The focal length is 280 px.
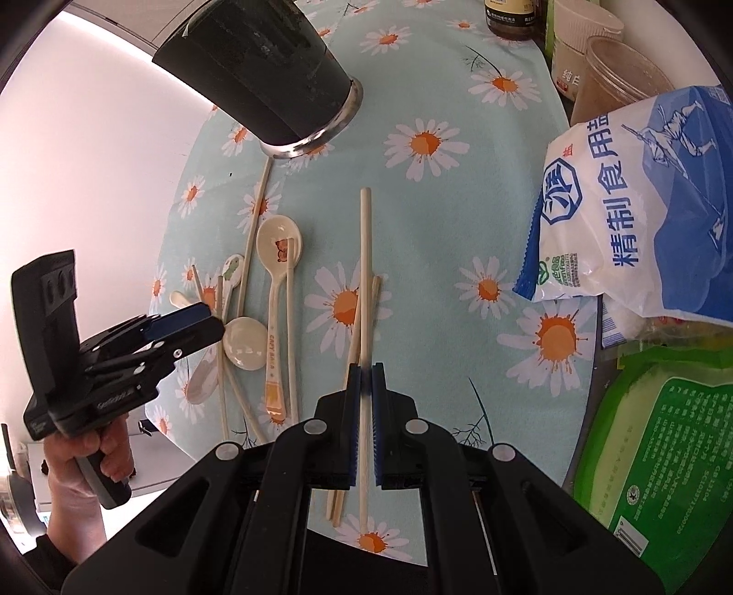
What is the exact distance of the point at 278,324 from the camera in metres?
0.21

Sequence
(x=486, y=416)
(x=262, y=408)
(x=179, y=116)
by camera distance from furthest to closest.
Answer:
(x=179, y=116) → (x=262, y=408) → (x=486, y=416)

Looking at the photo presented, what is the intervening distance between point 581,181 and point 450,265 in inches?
3.79

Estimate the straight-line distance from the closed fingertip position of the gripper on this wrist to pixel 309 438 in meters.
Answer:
0.06

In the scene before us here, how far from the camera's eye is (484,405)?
0.15 meters

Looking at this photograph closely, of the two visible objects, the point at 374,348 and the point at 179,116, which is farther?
the point at 179,116

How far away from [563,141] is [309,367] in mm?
225

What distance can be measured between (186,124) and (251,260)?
5.289 ft

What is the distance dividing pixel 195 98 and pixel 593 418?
6.472 ft

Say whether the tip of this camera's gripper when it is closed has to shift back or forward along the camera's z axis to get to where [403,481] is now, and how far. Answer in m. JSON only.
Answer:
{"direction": "back", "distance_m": 0.064}

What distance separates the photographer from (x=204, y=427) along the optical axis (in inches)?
9.42

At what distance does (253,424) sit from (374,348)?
0.418ft

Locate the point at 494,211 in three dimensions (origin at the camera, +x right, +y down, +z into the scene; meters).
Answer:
(0.084, -0.059, 0.160)

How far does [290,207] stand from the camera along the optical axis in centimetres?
22.3

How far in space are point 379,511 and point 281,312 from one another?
0.557 ft

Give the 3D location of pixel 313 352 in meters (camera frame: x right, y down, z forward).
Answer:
(-0.036, 0.035, 0.198)

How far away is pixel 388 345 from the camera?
17.7 centimetres

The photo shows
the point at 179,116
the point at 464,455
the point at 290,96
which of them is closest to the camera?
the point at 464,455

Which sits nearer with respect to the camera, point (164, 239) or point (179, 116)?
point (164, 239)

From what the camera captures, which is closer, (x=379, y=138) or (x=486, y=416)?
(x=486, y=416)

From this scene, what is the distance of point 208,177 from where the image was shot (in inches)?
11.33

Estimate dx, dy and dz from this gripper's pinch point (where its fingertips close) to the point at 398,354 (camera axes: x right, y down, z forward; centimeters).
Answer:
(2.1, -0.4, 4.5)

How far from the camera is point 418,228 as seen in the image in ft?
0.58

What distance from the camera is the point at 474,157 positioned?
168 millimetres

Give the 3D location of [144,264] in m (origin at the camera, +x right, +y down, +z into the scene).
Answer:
(-1.129, -0.202, 1.112)

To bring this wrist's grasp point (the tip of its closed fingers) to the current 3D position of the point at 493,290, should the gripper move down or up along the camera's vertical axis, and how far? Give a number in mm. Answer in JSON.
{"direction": "up", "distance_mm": 44}

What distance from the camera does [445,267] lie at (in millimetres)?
169
